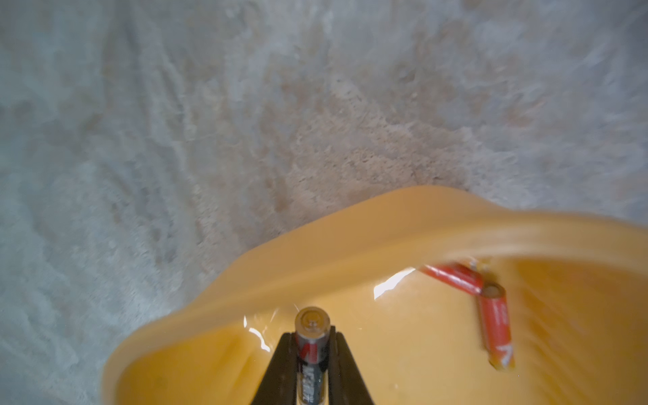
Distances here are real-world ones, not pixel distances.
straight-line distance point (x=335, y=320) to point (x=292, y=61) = 11.5 centimeters
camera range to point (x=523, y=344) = 11.1 centimeters
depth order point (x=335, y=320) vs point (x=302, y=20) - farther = Point (x=335, y=320)
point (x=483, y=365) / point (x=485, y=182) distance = 9.4 centimeters
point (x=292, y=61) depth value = 8.3 centimeters
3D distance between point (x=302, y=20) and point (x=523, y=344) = 16.6 centimeters
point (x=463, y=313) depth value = 10.9 centimeters
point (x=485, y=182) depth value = 8.9 centimeters
